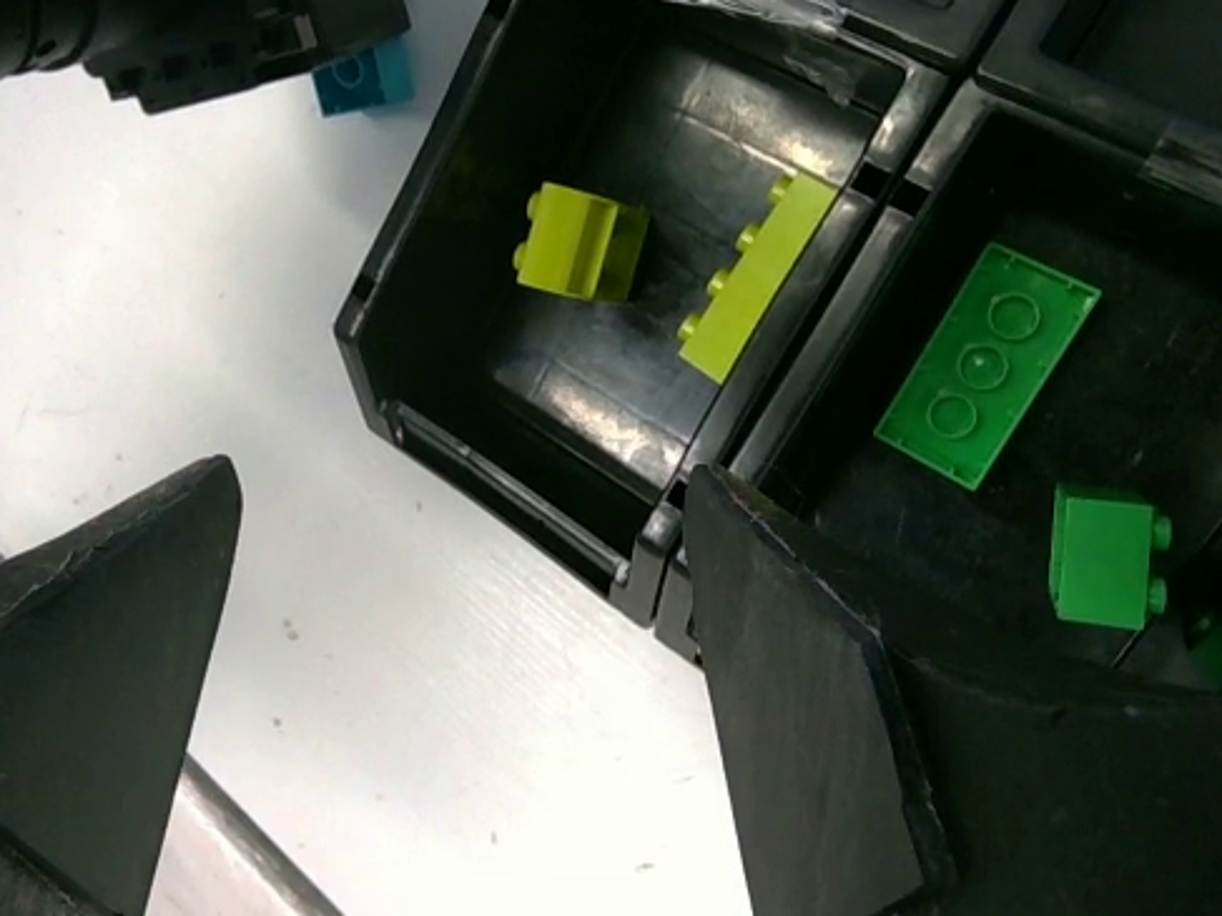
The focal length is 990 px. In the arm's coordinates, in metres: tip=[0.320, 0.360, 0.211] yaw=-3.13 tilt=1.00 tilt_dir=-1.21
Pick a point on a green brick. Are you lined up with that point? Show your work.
Green brick: at (1014, 317)
Where the gripper would land if lowered straight down: (688, 451)
Error right in the picture ≈ 0.073 m
Error up in the picture ≈ 0.036 m
Picture right, in the arm's axes = (cos(yaw), sin(yaw)) = (cos(-3.13), sin(-3.13)) = (-1.000, -0.012)
Picture up, in the arm's axes = (-sin(yaw), cos(yaw)) = (0.012, -1.000)
Move = error right * picture right + error up * picture up = 0.073 * (-1.000, -0.012) + 0.036 * (0.012, -1.000) = (-0.073, -0.037) m
New position = tip + move = (0.320, 0.360) + (-0.073, -0.037) = (0.247, 0.323) m
Length of the move = sqrt((-0.073)^2 + (-0.037)^2) = 0.082 m
Lined up (within 0.02 m)? 0.082 >= 0.02, so no
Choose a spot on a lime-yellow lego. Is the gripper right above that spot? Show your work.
Lime-yellow lego: at (741, 292)
Where the gripper would land if lowered straight down: (688, 451)
Error right in the picture ≈ 0.004 m
Error up in the picture ≈ 0.044 m
Picture right, in the arm's axes = (cos(yaw), sin(yaw)) = (cos(-3.13), sin(-3.13)) = (-1.000, -0.012)
Picture up, in the arm's axes = (-sin(yaw), cos(yaw)) = (0.012, -1.000)
Move = error right * picture right + error up * picture up = 0.004 * (-1.000, -0.012) + 0.044 * (0.012, -1.000) = (-0.003, -0.044) m
New position = tip + move = (0.320, 0.360) + (-0.003, -0.044) = (0.317, 0.316) m
Length of the move = sqrt((-0.003)^2 + (-0.044)^2) = 0.044 m
Lined up (within 0.02 m)? 0.044 >= 0.02, so no
